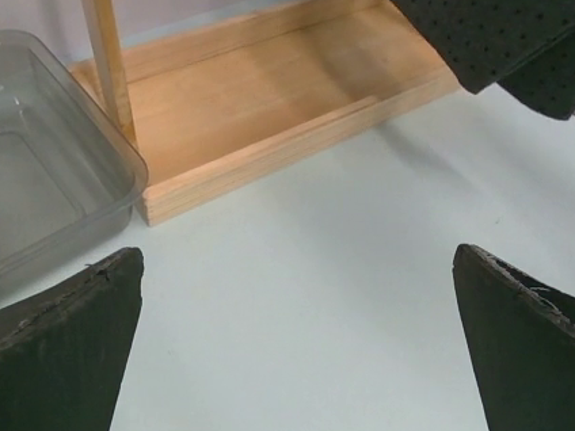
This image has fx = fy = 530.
- I need to know if pixel 544,71 is closer than 250 mm to the camera.
A) Yes
B) No
- B) No
- Please report the distance between the lens and pixel 15,241.
A) 1135 mm
B) 565 mm
C) 2282 mm
- B) 565 mm
- depth check: pixel 571,426 vs pixel 400,384, which is farther
A) pixel 400,384
B) pixel 571,426
- A) pixel 400,384
